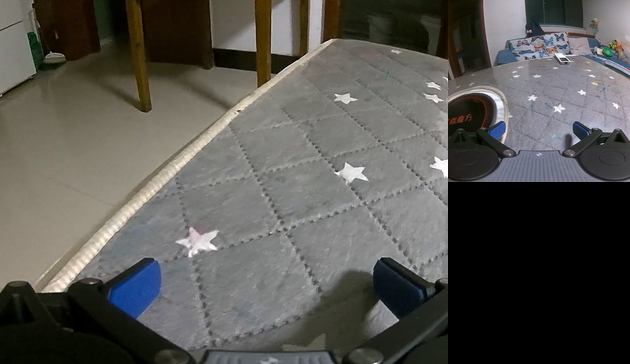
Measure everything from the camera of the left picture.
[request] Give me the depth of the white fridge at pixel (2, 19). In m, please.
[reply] 2.181
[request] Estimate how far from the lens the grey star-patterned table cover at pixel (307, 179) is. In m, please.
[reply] 0.206
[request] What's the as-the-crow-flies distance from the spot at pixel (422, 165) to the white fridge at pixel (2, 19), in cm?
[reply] 322.9
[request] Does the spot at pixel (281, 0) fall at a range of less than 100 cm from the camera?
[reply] no
